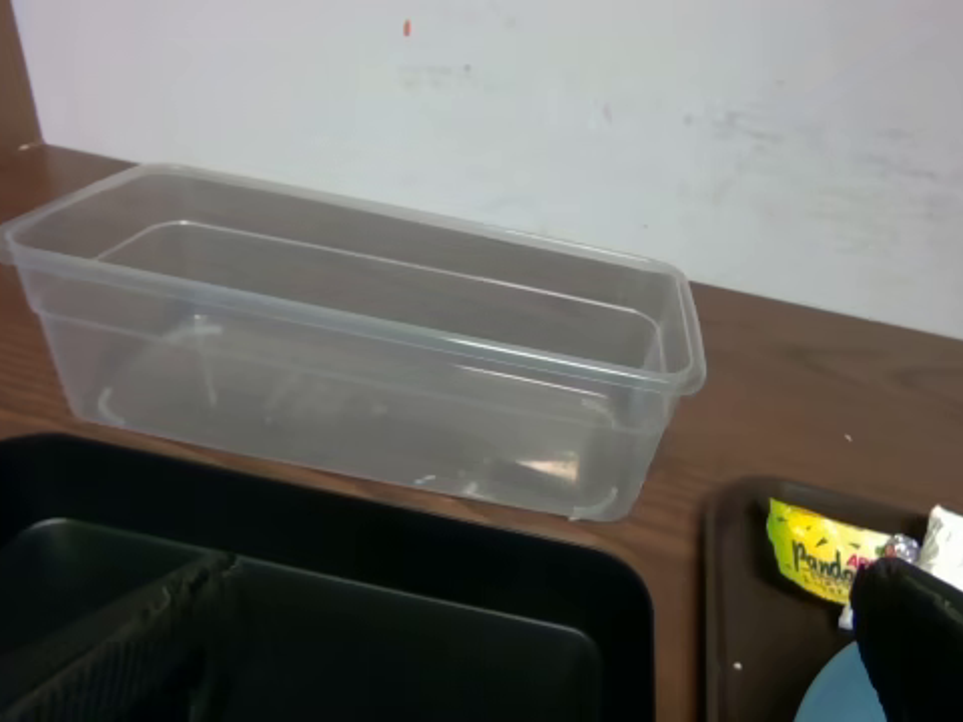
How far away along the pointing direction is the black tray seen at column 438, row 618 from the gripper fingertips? 12.3 centimetres or so.
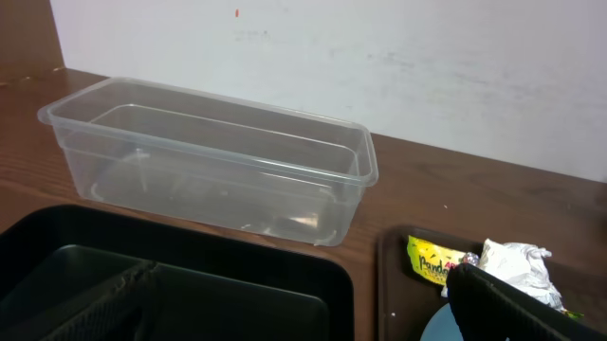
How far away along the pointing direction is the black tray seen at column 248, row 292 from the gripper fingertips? 12.3 centimetres or so.
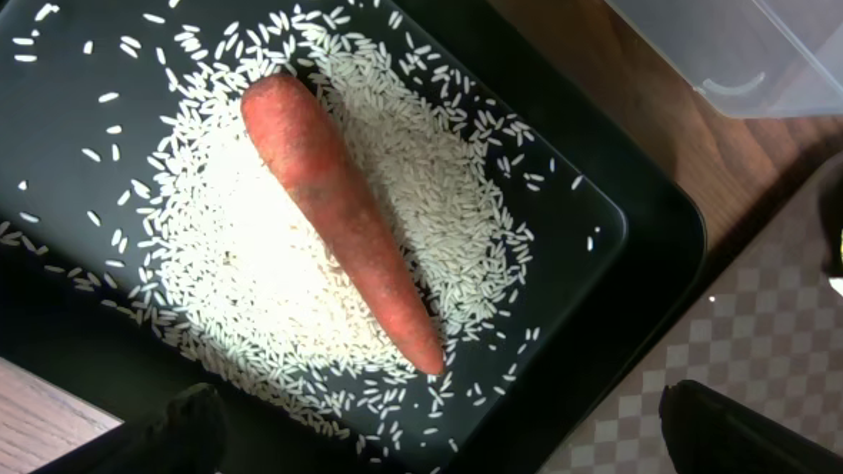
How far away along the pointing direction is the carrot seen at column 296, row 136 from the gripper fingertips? 8.7 centimetres or so.
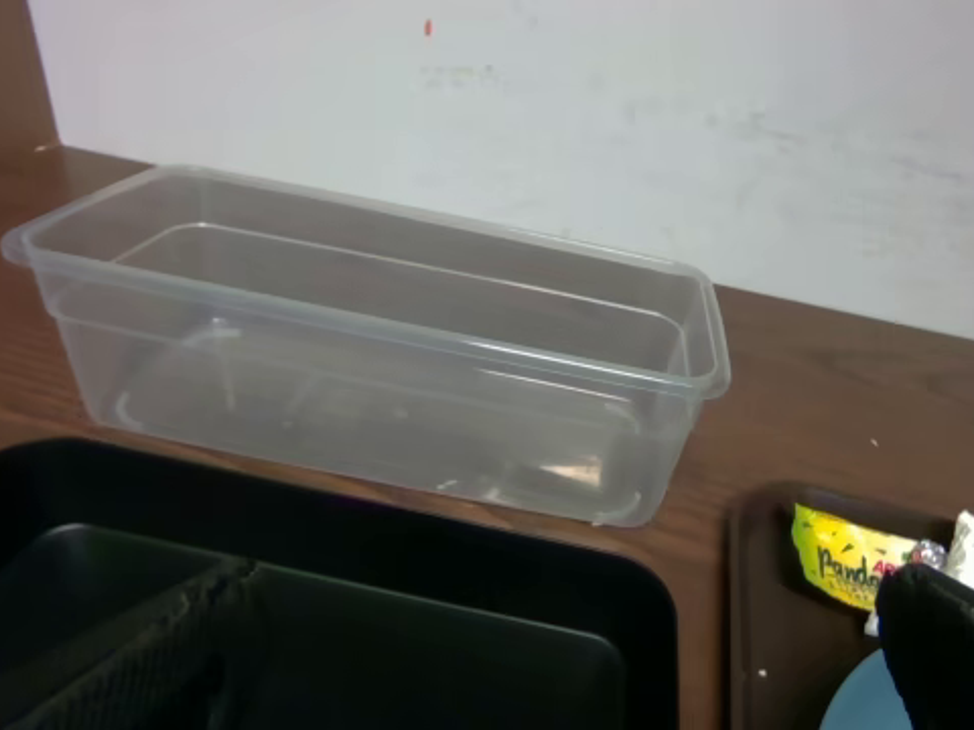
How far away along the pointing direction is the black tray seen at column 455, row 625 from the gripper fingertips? 12.3 centimetres or so.
